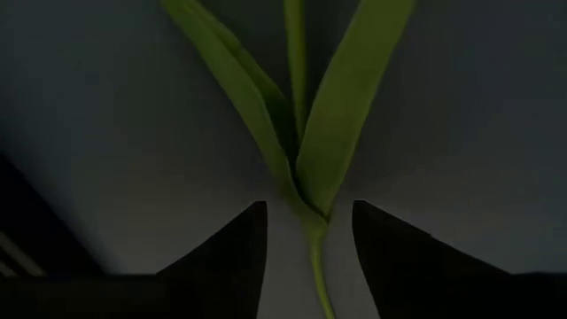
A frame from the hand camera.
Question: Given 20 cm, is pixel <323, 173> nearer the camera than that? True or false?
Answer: True

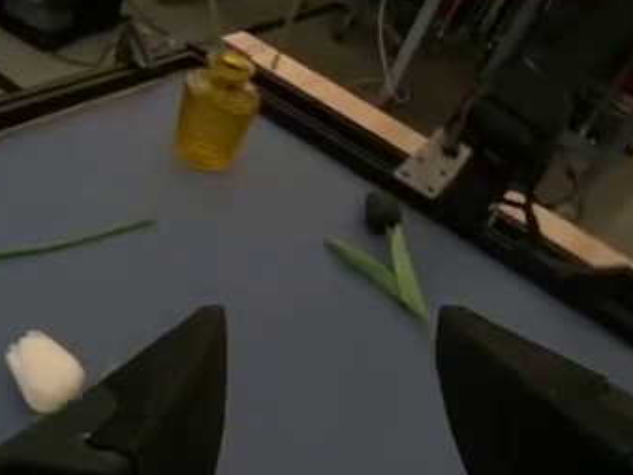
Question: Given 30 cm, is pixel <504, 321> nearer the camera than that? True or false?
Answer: False

